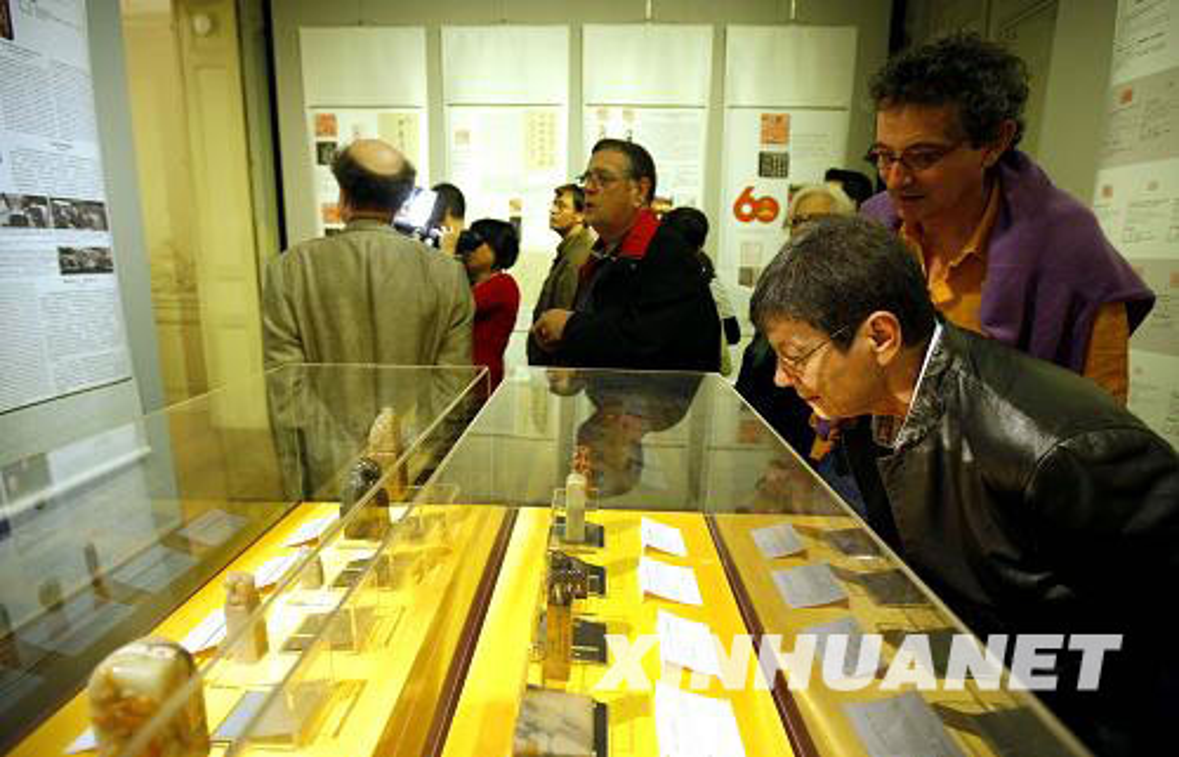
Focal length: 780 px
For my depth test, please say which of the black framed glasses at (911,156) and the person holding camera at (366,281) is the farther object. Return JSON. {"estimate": "person holding camera"}
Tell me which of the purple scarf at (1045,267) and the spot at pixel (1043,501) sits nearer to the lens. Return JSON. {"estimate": "spot at pixel (1043,501)"}
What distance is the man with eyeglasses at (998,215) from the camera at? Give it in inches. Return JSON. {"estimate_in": 40.6}
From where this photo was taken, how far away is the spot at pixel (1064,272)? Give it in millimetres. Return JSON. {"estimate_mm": 969}
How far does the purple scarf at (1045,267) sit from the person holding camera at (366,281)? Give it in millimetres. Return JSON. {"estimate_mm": 1080}
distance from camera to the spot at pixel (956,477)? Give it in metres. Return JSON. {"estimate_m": 0.810}
